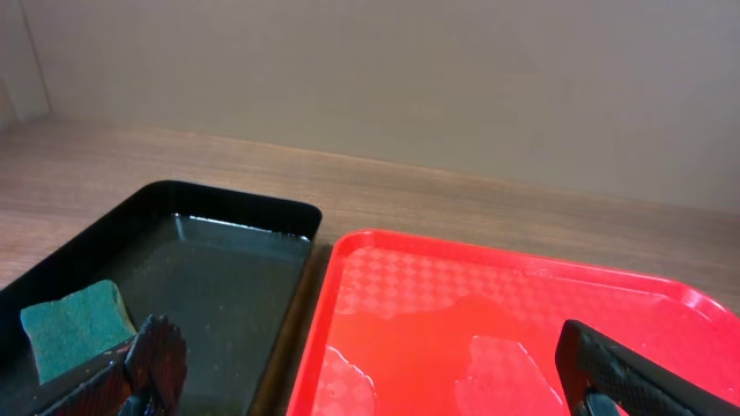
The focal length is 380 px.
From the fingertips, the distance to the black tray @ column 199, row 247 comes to thirty-two centimetres.
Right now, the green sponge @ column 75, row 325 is twenty-five centimetres from the gripper tips.
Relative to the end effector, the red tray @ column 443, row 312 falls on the right.
